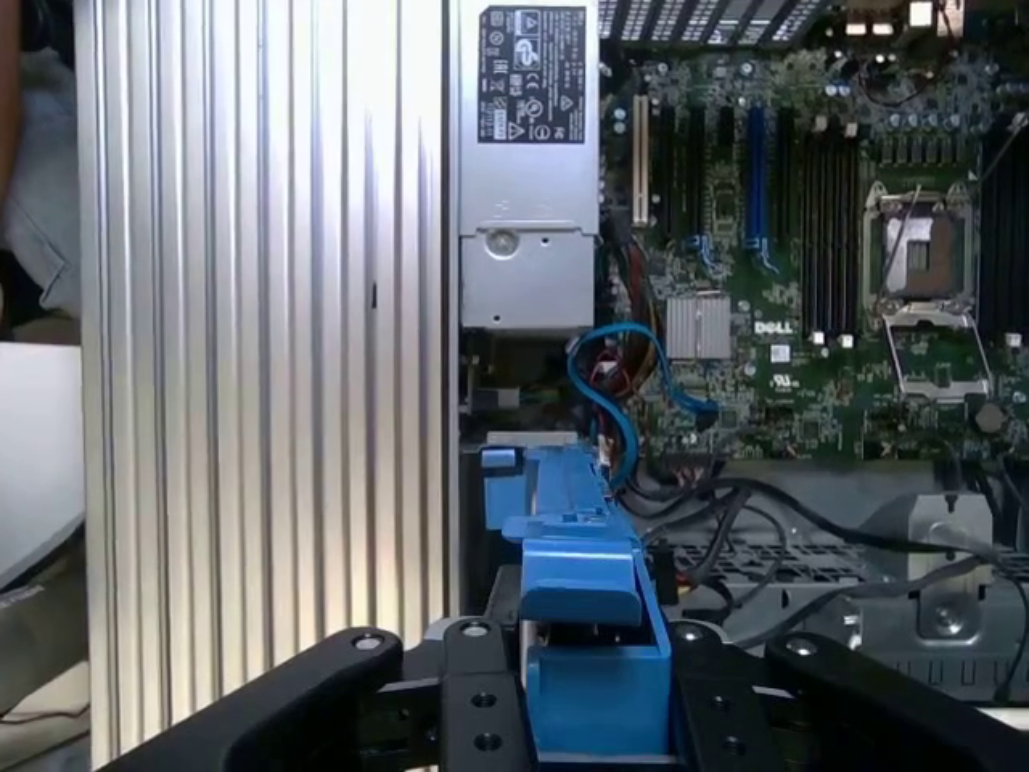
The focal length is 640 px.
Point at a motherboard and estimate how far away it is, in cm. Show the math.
Location: (824, 201)
Edge pixels: (814, 50), (814, 457)
Size in pixels = 457 - 50 = 407 px
Real size: about 28.0 cm
Depth = focal length * real size / size in pixels = 640 * 28.0 / 407 = 44.0 cm
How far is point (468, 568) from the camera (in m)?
0.318
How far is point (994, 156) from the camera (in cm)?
43.1
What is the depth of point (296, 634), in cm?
46.8
